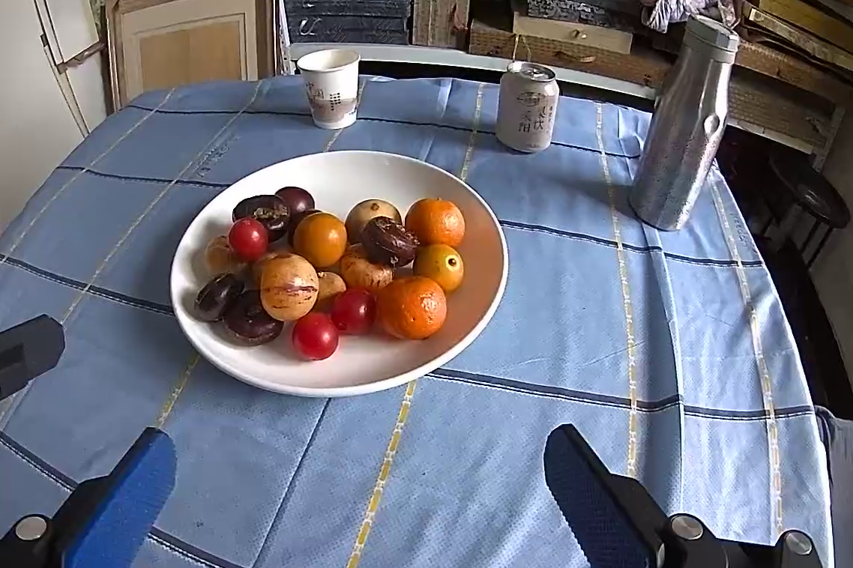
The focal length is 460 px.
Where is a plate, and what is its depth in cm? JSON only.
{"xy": [369, 363], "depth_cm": 30.4}
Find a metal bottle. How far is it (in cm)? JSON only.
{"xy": [686, 133], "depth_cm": 31.6}
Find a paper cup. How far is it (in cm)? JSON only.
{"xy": [331, 72], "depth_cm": 46.5}
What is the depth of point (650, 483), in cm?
23.7
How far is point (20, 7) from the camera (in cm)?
90.3
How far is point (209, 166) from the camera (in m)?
0.498
